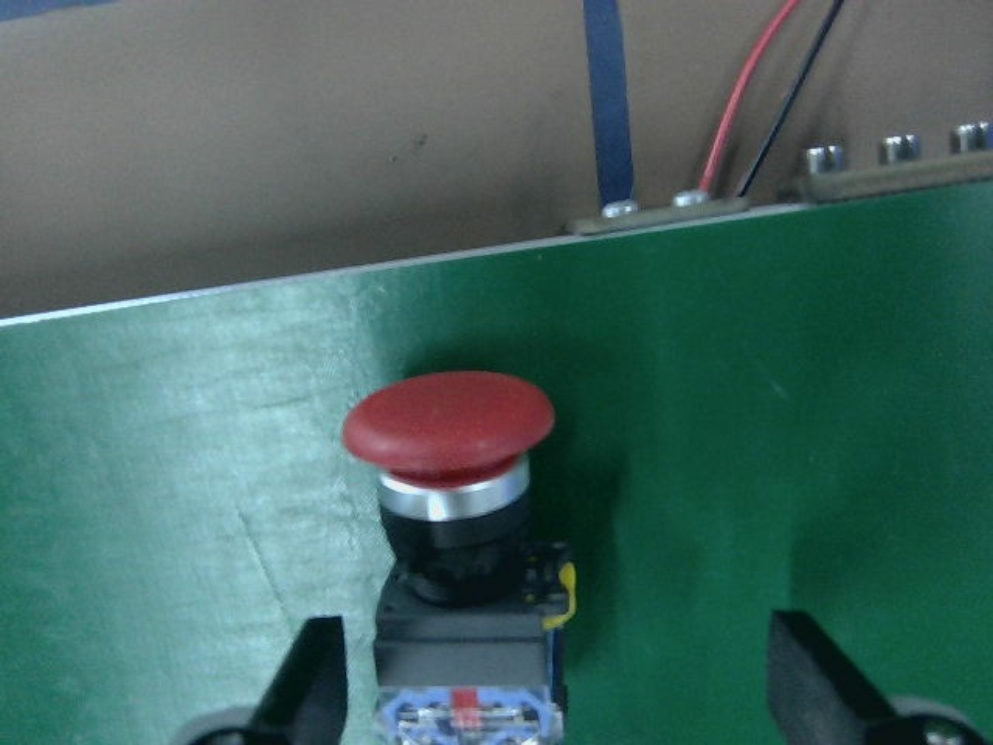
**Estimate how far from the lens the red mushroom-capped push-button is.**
13.1 centimeters

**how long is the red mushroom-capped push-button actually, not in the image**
4.0 centimeters

